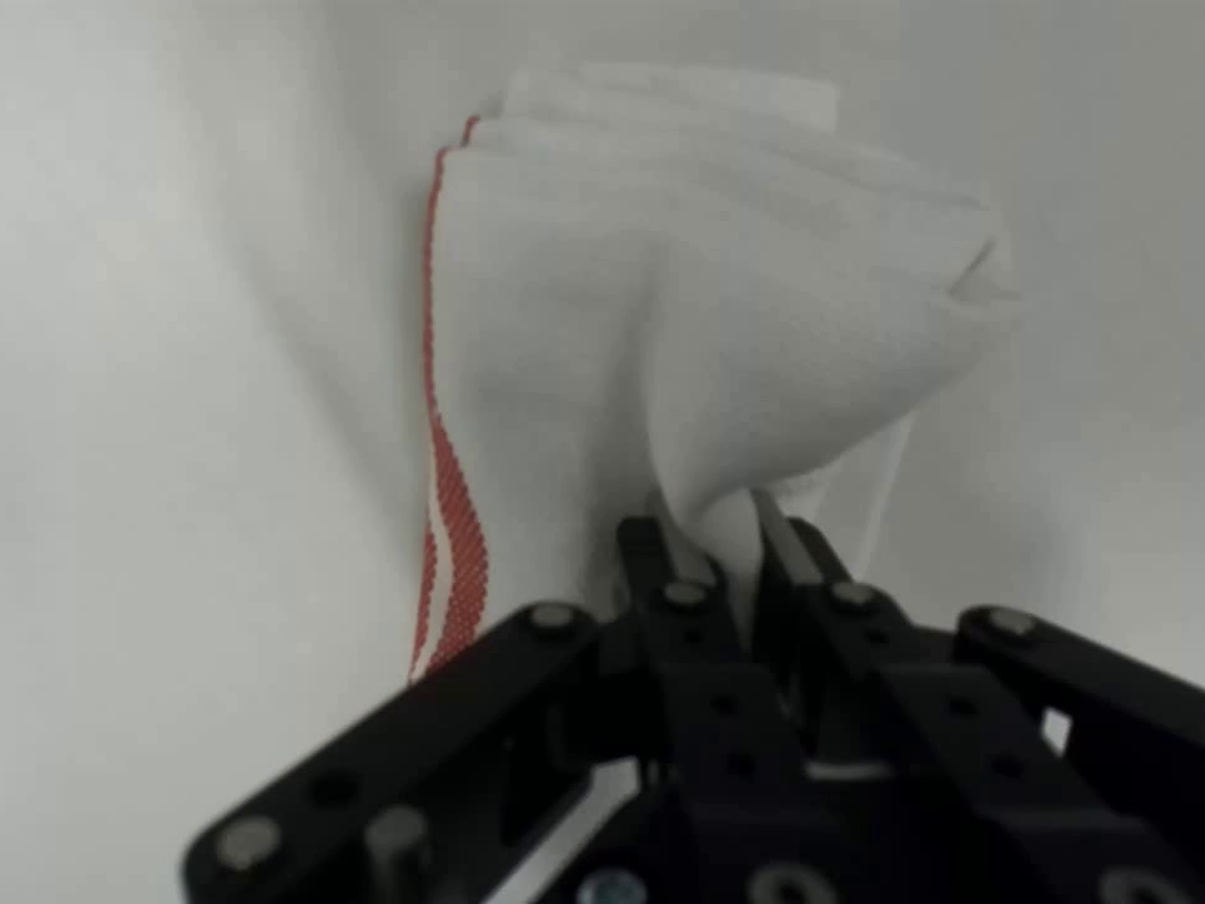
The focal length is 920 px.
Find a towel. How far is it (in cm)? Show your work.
Pixel: (719, 284)
Endpoints: (425, 366), (951, 381)
Size in pixels = sqrt((951 - 425)^2 + (381 - 366)^2) = 526 px
Real size ≈ 9.1 cm
Depth = focal length * real size / size in pixels = 920 * 9.1 / 526 = 15.9 cm
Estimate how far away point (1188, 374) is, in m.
0.171
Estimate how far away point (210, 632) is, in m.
0.219
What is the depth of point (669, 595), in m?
0.130
